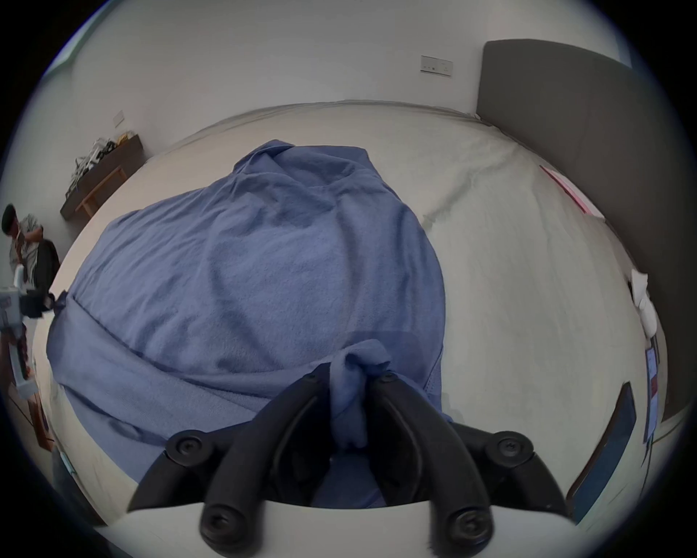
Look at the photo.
[request] I want to know how far the point at (360, 105) is from the camera.
[reply] 66.0 centimeters
[request] camera to the point at (508, 232) distance pls
[reply] 17.6 centimeters
[request] What's the straight distance from the point at (292, 195) over to the point at (508, 232)?
[reply] 23.1 centimeters
[request] From the point at (270, 256), how far is the point at (371, 214)?
[reply] 8.9 centimeters
[request] Say the depth of the point at (365, 242).
[reply] 15.3 centimeters
[request] Tell me the distance from the camera to the point at (371, 214).
[reply] 16.8 centimeters
[request] Tell me how far it is between the point at (203, 399) and the point at (360, 105).
[reply] 98.9 centimeters
[request] Quick one: depth of the point at (292, 195)?
[reply] 18.7 centimeters
